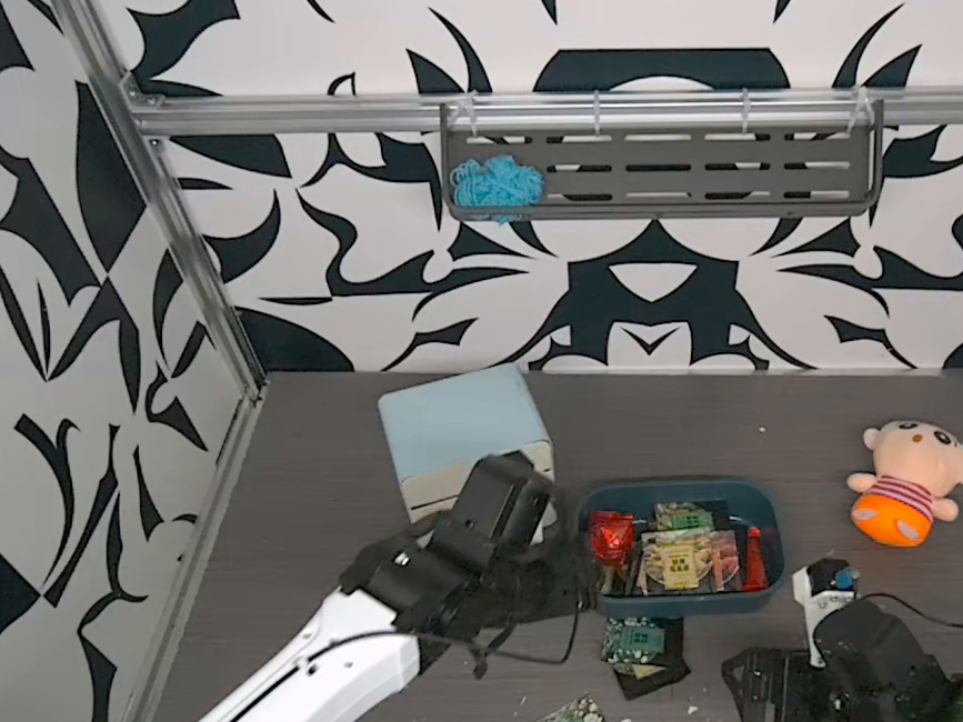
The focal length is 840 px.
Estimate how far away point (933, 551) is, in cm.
103.0
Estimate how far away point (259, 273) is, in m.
1.13
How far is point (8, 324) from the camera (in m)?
0.79
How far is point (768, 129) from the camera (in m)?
0.95
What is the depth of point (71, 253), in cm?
88.4
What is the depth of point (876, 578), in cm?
102.4
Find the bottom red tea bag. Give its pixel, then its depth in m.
(754, 580), 0.988 m
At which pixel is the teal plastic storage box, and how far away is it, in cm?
(650, 544), 97.5 cm
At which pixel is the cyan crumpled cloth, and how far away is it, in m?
(495, 187), 0.921 m
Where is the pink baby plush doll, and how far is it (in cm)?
(919, 465), 102.5 cm
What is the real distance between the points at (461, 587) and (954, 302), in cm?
89.9
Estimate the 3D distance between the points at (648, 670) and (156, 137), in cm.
82.0
